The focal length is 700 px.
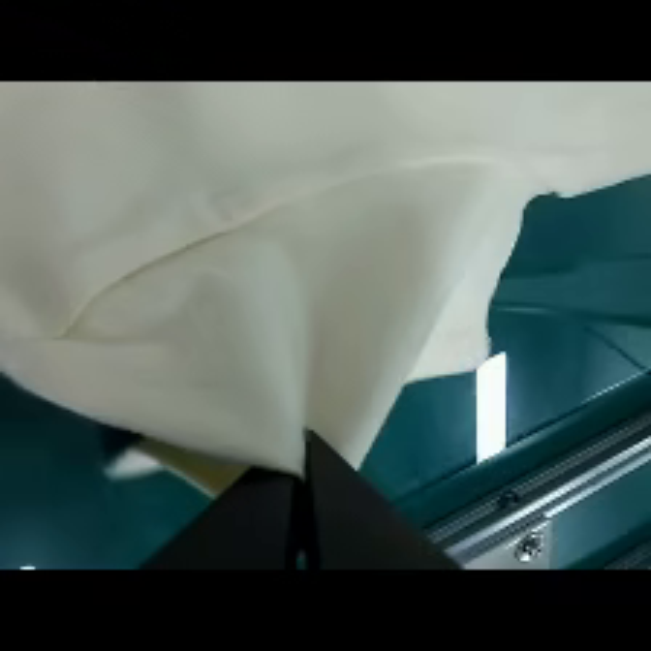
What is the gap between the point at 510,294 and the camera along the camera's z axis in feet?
1.04

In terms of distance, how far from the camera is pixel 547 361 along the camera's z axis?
0.35 meters

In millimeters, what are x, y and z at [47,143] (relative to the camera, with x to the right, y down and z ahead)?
(-73, -55, 198)

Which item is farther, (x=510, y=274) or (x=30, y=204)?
(x=510, y=274)

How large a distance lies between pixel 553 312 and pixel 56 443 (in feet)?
0.76

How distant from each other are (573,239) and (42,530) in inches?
10.05

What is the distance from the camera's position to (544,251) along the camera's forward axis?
0.31 metres

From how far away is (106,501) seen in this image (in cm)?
26.1

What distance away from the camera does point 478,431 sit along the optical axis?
1.141ft

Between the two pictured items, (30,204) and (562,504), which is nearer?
(30,204)

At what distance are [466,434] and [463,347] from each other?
0.05 meters

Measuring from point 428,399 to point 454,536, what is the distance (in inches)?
3.68

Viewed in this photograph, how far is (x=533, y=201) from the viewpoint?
0.30 meters

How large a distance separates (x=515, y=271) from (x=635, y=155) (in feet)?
0.25

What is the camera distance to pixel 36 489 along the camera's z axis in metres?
0.24

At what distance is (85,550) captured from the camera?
0.27 meters

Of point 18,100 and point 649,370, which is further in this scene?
point 649,370

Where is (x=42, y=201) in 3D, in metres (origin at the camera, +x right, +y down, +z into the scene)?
(-0.076, -0.039, 0.203)

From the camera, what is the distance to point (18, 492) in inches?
9.53

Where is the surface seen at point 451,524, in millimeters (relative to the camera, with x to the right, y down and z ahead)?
(78, 99, 369)

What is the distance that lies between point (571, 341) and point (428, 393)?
86 millimetres
